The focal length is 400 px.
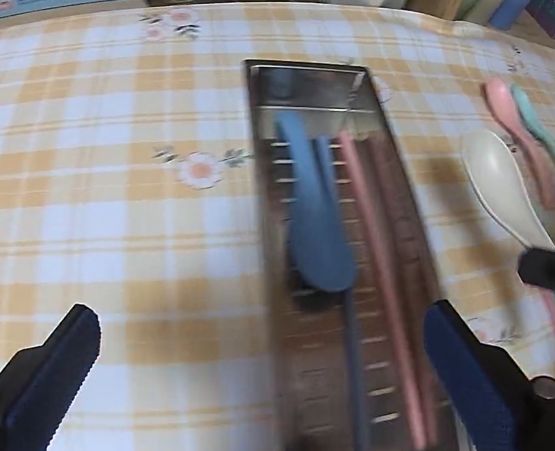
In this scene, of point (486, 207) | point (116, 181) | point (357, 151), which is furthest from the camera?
point (357, 151)

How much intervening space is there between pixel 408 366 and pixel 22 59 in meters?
0.399

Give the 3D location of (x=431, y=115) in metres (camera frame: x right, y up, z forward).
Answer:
(0.140, 0.096, 0.333)

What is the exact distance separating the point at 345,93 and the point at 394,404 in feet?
0.734

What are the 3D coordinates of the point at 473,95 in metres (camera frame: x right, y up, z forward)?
(0.203, 0.129, 0.362)

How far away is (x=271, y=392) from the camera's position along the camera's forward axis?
7.90 inches

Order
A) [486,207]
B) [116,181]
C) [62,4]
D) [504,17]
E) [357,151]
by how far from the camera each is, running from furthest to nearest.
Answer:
1. [504,17]
2. [62,4]
3. [357,151]
4. [116,181]
5. [486,207]

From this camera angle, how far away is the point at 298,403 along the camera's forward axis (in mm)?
201

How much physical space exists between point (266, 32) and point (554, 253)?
0.315 m

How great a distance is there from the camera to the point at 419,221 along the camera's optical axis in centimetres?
22.3

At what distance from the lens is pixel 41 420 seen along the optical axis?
0.070 metres

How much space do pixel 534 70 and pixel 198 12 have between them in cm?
43.2

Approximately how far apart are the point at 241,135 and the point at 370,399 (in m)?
0.196

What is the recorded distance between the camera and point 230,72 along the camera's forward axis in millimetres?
318

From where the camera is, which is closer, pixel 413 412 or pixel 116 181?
pixel 413 412

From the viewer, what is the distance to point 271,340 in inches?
8.39

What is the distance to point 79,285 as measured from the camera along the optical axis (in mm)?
211

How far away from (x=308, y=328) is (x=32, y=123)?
0.819 feet

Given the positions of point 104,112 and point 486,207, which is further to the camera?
point 104,112

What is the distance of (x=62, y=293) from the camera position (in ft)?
0.677

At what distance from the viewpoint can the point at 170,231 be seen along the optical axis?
0.781 feet

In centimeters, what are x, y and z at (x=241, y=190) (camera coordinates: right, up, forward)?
(-2.4, 2.3, 26.0)
